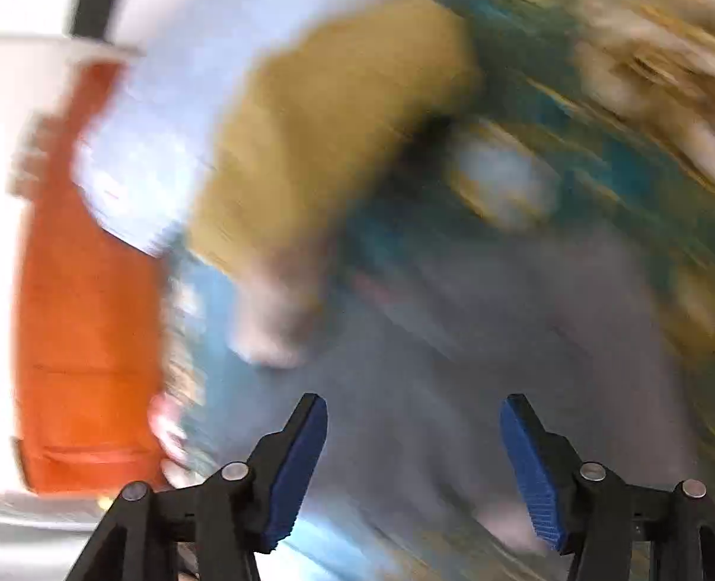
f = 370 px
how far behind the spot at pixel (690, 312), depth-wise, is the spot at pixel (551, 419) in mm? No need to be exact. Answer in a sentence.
The spot at pixel (551, 419) is more remote from the camera than the spot at pixel (690, 312) by 71 mm.
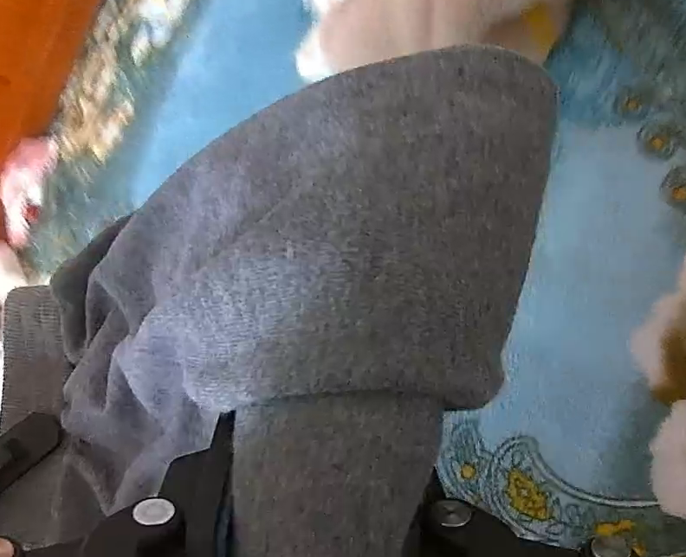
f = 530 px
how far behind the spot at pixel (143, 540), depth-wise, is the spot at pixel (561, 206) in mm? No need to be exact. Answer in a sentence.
The spot at pixel (561, 206) is more remote from the camera than the spot at pixel (143, 540) by 206 mm.
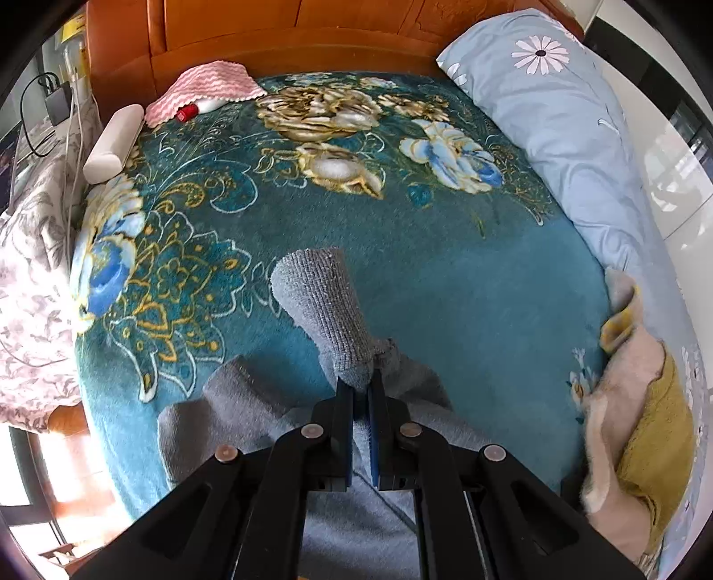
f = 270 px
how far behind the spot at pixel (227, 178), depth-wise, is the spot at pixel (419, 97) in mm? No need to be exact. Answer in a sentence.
The spot at pixel (419, 97) is more remote from the camera than the spot at pixel (227, 178) by 187 mm.
